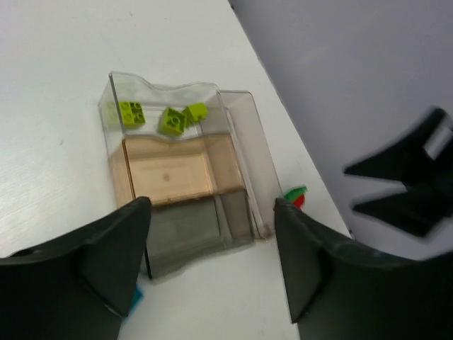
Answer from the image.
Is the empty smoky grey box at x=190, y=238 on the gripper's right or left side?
left
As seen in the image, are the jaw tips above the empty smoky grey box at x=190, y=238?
yes
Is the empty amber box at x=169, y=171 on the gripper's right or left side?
left
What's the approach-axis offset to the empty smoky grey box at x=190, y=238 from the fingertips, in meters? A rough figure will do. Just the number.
0.10
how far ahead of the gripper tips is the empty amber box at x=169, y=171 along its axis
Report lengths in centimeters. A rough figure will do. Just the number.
17
